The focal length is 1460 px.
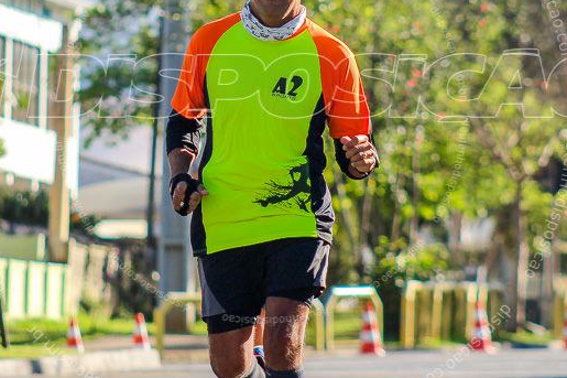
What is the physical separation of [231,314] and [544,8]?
904 inches

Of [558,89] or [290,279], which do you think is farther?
[558,89]

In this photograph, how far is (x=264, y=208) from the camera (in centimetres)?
508

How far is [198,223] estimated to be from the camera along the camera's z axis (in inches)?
205

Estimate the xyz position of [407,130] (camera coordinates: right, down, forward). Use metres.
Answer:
(1.93, -0.91, 22.64)

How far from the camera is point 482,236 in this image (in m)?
61.5

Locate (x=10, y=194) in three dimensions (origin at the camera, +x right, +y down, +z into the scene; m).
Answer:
(-6.49, 0.13, 34.58)

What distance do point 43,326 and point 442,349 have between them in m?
5.46

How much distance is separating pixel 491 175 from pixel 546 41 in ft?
9.84

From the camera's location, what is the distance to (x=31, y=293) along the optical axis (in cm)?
2473

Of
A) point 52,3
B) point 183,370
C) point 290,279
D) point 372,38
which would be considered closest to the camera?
point 290,279

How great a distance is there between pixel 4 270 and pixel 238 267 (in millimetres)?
18741

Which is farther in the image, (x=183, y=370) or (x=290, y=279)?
(x=183, y=370)

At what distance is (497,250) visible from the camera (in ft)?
124

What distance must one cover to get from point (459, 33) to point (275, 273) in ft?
69.1

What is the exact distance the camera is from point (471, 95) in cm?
2591

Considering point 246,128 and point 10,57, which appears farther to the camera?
point 10,57

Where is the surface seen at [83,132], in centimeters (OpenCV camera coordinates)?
(-503, -141, 3646)

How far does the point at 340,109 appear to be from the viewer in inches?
205

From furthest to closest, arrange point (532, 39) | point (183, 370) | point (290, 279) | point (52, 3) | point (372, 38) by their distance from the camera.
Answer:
point (52, 3) → point (532, 39) → point (372, 38) → point (183, 370) → point (290, 279)

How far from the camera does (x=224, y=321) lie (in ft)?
17.2

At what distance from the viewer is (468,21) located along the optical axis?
25.8 meters

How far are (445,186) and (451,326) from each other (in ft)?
12.1
